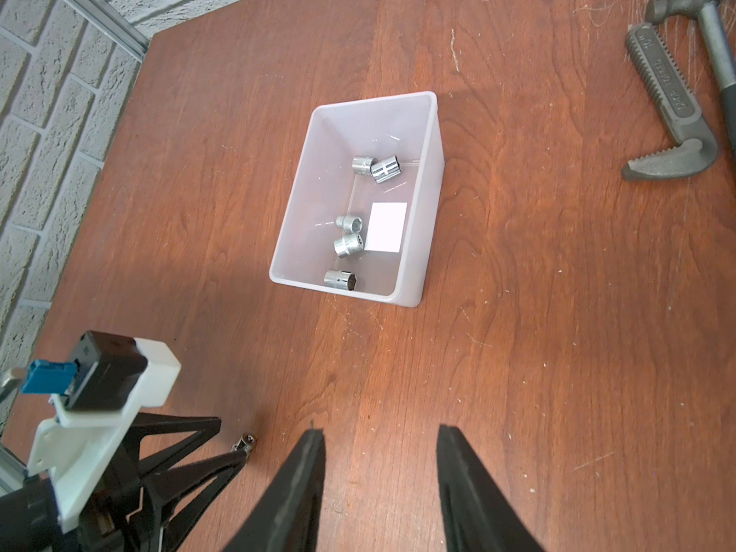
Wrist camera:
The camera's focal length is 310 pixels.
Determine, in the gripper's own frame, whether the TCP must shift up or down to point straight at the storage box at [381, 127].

up

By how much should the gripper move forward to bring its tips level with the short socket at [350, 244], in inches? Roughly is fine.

about 8 in

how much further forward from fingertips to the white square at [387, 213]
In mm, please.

about 223 mm

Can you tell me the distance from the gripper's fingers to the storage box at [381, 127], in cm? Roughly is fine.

about 24 cm

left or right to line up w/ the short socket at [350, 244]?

left

